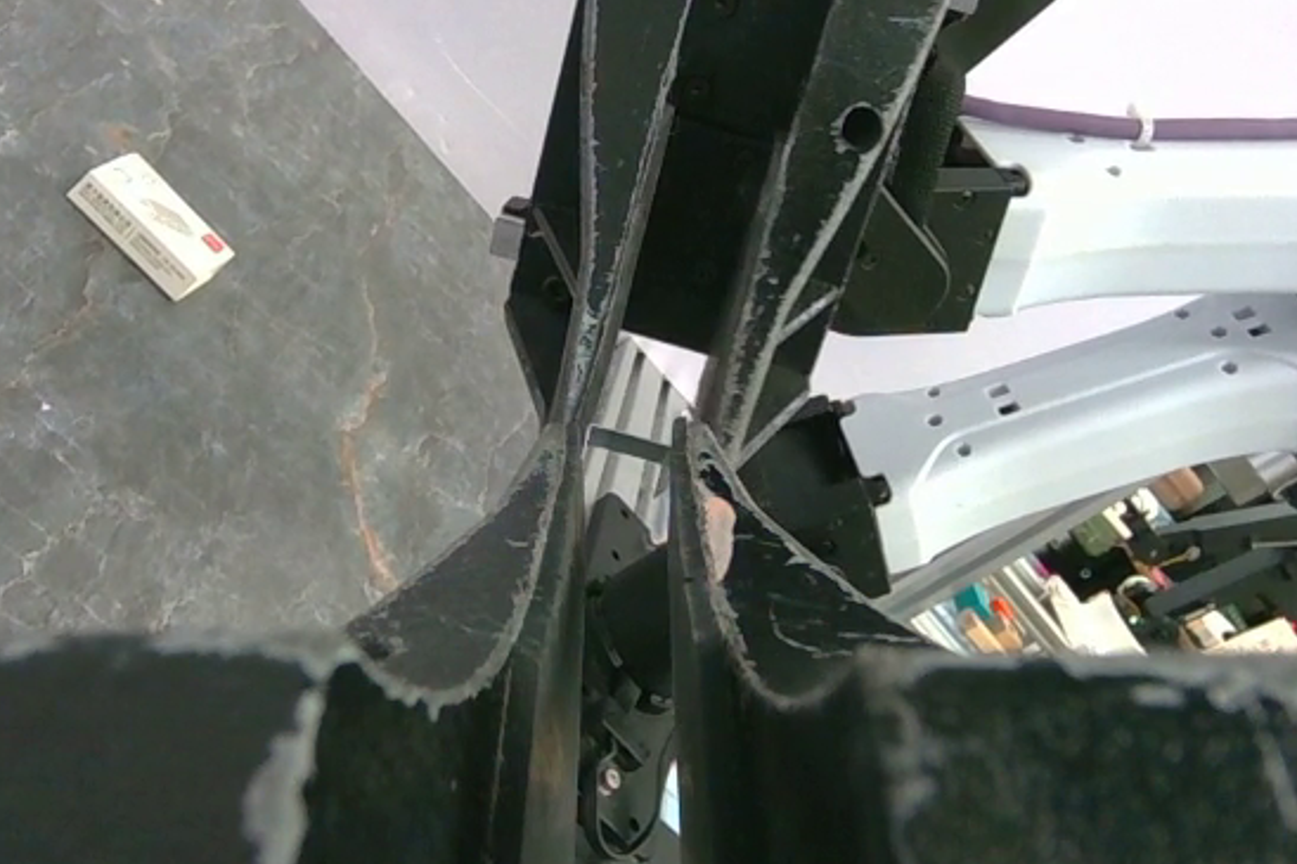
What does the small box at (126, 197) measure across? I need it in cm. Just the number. 2.9
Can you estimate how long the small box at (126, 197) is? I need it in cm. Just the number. 5.6
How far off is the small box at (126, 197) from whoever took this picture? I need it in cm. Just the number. 37.8
